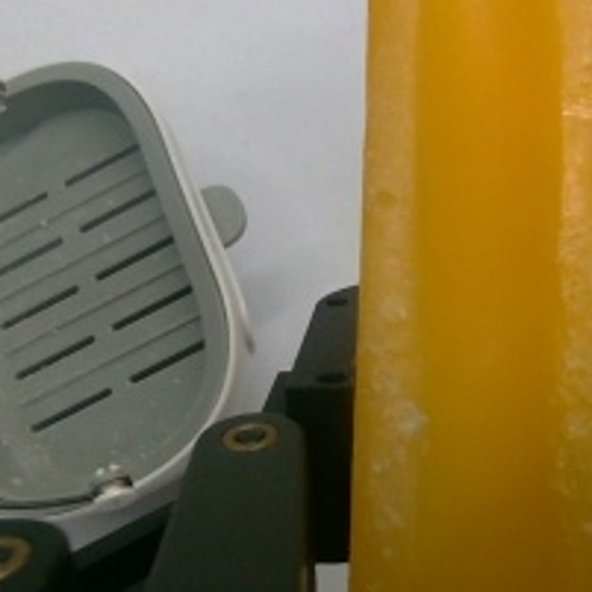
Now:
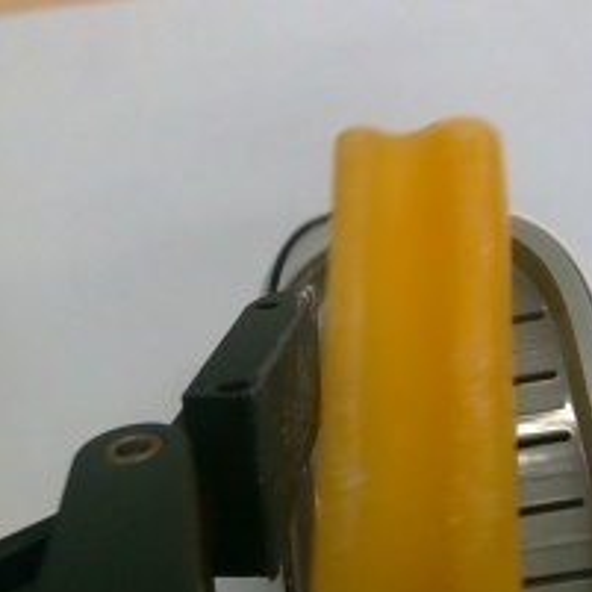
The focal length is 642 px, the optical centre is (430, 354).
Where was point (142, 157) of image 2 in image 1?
out of view
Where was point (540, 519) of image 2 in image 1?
[157, 315]
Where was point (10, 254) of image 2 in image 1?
out of view
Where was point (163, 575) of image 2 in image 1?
on the gripper
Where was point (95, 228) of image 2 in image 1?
out of view
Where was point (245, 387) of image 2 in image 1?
on the gripper
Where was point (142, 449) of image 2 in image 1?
on the gripper
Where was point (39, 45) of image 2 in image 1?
out of view
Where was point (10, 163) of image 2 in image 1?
out of view
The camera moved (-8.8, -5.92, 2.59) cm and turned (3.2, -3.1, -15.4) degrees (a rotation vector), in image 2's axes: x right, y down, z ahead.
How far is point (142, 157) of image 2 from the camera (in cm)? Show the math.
Same point in image 1: out of view, so can't triangulate
Estimated depth ≈ 21.8 cm
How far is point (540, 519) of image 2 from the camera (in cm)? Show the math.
Same point in image 1: (157, 315)
Lens distortion: small
Without the rotation = (157, 315) rotated by (-3.2, 3.1, 15.4) degrees = (213, 286)
Disparity in x = 213 - 540 = -327 px
Pixels from centre = 213 - 430 = -217 px
Depth = (focal length × move right - pixels from centre × move ahead) / disparity = (642 × (-8.8) - (-217) × 2.59) / (-327) = (-5649.6 - (-562.03)) / (-327) = -5087.57 / (-327) = 15.6 cm
